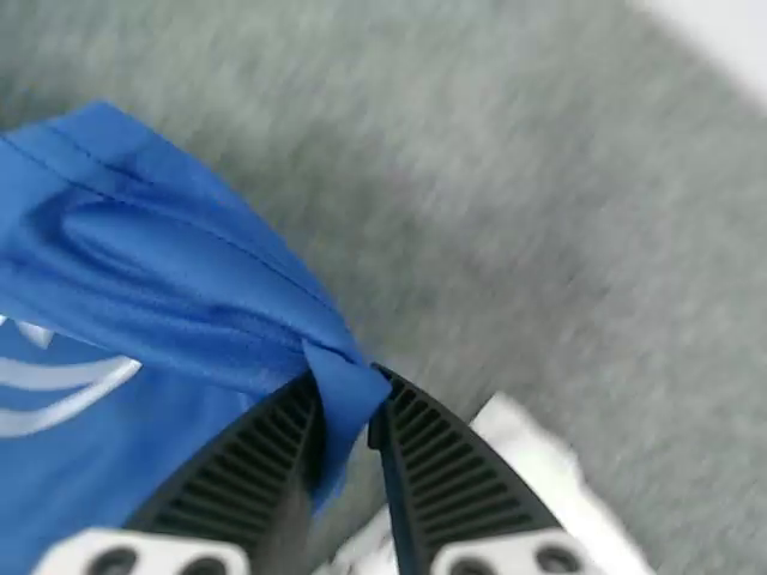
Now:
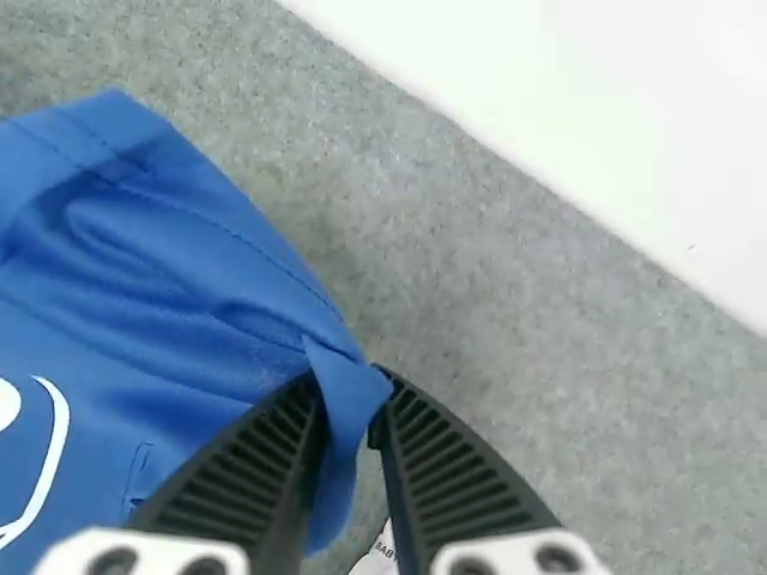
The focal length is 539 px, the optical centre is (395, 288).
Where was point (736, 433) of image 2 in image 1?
out of view
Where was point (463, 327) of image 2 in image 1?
[589, 222]
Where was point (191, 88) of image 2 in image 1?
out of view
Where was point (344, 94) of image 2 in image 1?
out of view
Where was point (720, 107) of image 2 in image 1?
out of view
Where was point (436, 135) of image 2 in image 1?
out of view
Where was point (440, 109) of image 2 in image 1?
out of view
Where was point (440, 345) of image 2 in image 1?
[559, 241]
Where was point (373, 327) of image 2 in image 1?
[486, 214]
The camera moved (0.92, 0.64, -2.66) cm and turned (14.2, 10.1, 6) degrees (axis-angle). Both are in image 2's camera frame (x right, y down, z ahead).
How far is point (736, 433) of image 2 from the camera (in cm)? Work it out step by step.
In image 1: out of view, so can't triangulate
Depth ~ 41.8 cm
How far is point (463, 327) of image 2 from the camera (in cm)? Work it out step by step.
In image 1: (589, 222)
Lens distortion: small
Corrected for the turn = (589, 222) rotated by (-14.2, -10.1, -6) degrees = (486, 342)
Parallax in x = 486 - 463 = 23 px
Pixels from centre = 486 - 395 = 91 px
Depth = (focal length * move right - pixels from centre * move ahead) / parallax = (539 * 0.92 - 91 * (-2.66)) / 23 = (495.88 - (-242.06)) / 23 = 737.94 / 23 = 32.1 cm
